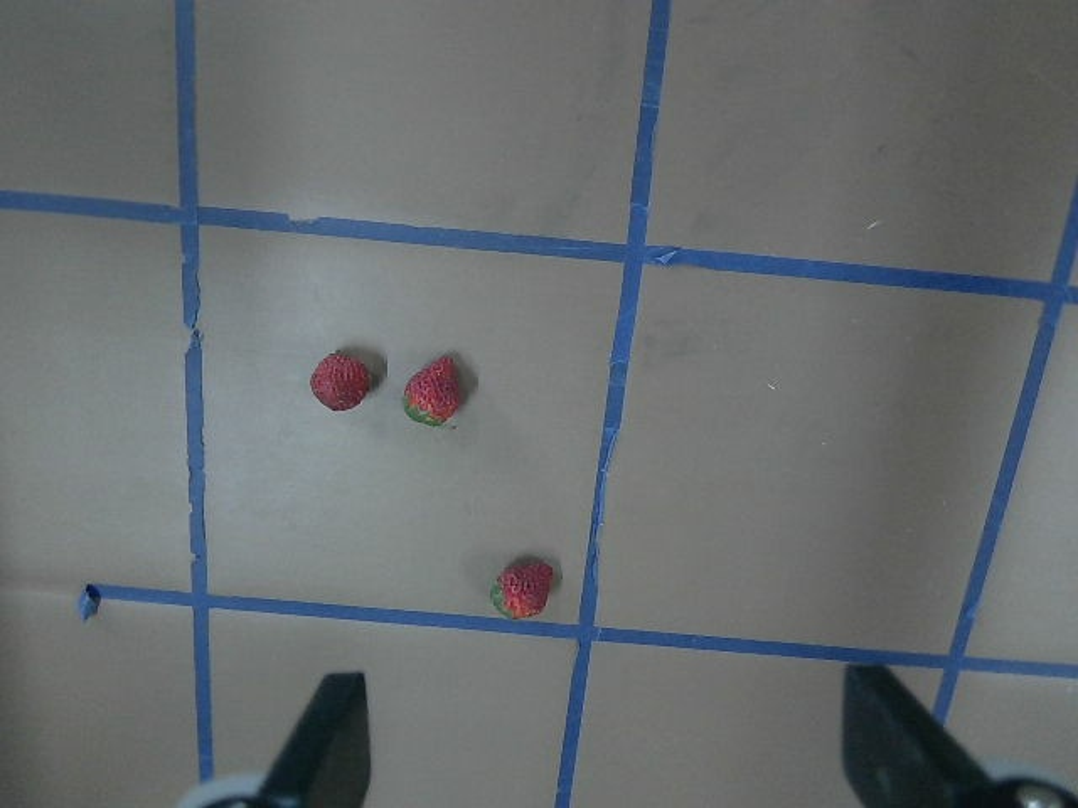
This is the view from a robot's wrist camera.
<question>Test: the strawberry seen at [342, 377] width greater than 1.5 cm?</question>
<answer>yep</answer>
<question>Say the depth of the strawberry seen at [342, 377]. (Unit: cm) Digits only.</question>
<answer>42.1</answer>
